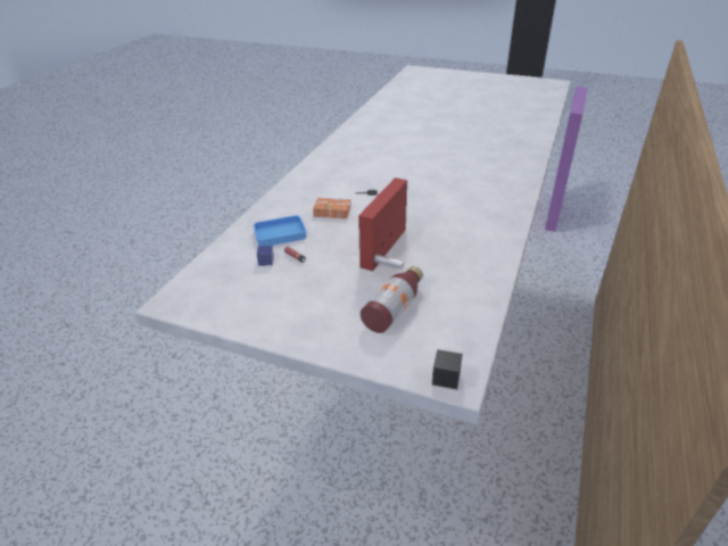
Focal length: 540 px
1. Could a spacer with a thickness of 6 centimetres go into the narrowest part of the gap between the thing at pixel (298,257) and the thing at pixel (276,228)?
no
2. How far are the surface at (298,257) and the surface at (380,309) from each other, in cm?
~25 centimetres
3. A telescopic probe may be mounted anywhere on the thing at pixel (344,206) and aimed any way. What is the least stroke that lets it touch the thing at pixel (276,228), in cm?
~3 centimetres
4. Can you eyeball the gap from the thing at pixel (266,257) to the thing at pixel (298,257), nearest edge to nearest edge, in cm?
~2 centimetres
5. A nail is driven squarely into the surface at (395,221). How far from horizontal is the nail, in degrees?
~0°
